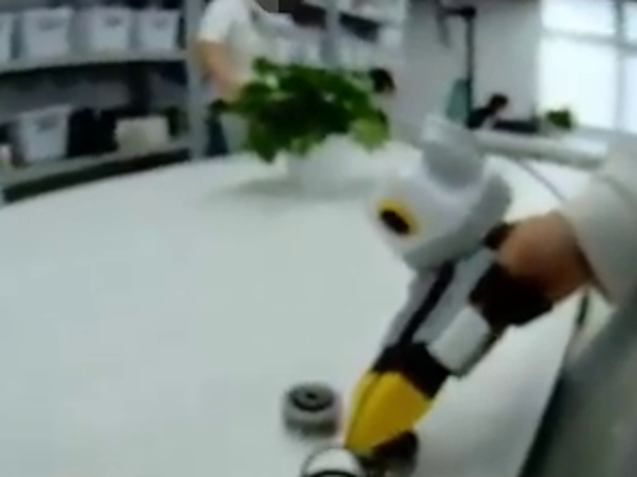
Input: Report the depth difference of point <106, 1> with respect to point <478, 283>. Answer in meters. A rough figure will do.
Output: It's 2.1 meters deeper.
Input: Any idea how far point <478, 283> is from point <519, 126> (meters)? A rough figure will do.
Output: roughly 3.8 meters
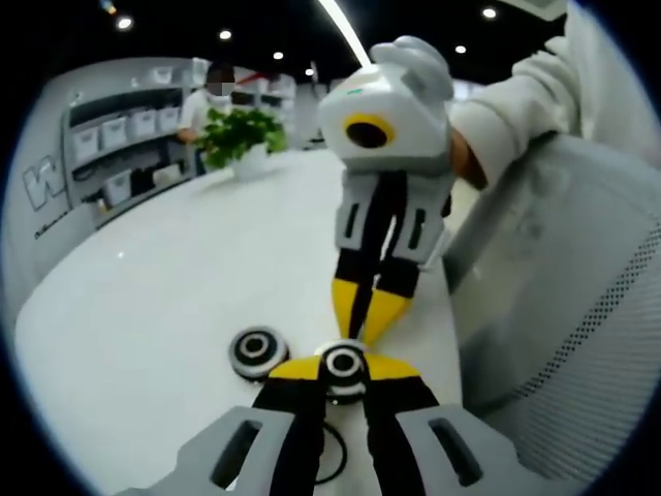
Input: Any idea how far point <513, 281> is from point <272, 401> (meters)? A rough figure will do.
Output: roughly 0.2 meters
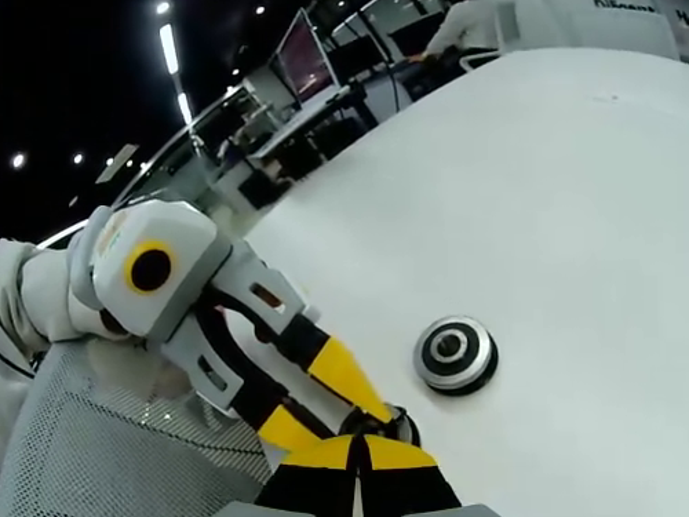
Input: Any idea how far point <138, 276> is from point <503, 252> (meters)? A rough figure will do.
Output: roughly 0.2 meters
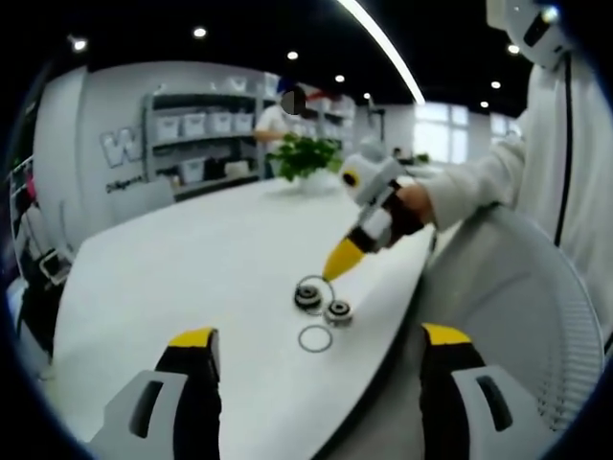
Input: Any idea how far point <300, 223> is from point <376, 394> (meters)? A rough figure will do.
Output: roughly 0.5 meters
